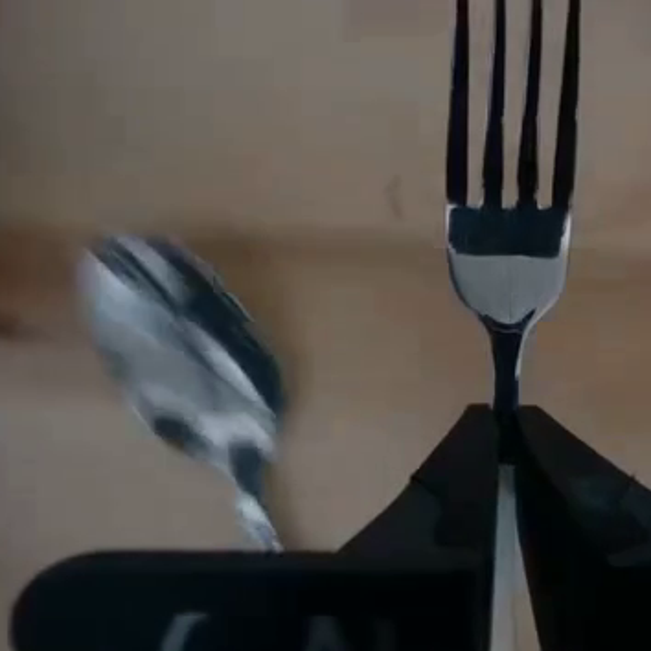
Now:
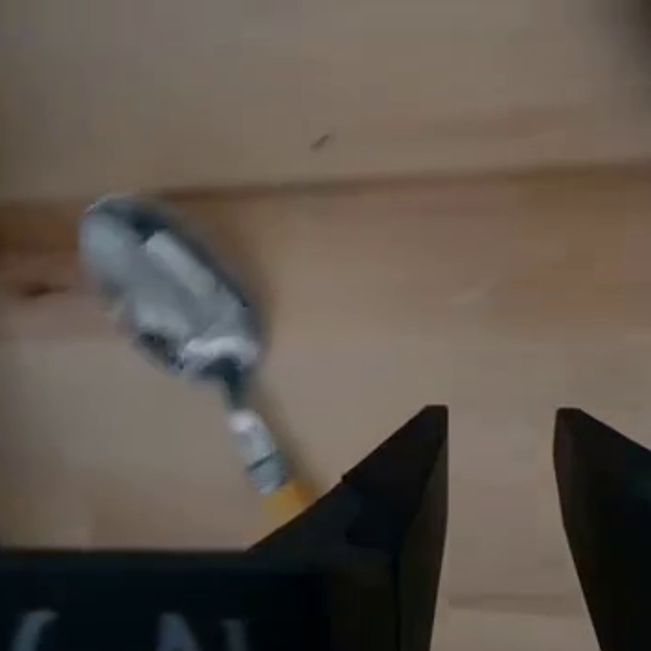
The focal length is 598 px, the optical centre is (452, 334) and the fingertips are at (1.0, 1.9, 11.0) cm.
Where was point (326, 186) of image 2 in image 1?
[391, 246]
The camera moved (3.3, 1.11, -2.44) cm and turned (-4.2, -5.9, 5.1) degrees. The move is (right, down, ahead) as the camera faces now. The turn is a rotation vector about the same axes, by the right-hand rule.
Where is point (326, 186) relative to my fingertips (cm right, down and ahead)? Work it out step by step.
In image 1: (391, 246)
Lens distortion: small
With the camera's turn undone = (391, 246) rotated by (4.2, 5.9, -5.1) degrees = (443, 204)
Shift in x = 443 - 326 = 117 px
Pixels from centre = 443 - 452 = -9 px
Depth = (focal length · move right - pixels from centre · move ahead) / shift = (598 · 3.3 - (-9) · (-2.44)) / 117 = (1973.4 - 21.96) / 117 = 1951.44 / 117 = 16.7 cm
Right of the camera = (x - centre x) · depth / focal length = (326 - 452) · 16.7 / 598 = -3.5 cm
Down from the camera = (y - centre y) · depth / focal length = (186 - 334) · 16.7 / 598 = -4.1 cm
Offset = (right, down, depth) - fingertips = (-3.5, -4.1, 16.7) - (1.0, 1.9, 11.0) = (-4.5, -6.0, 5.7) cm
Between the fingers? no
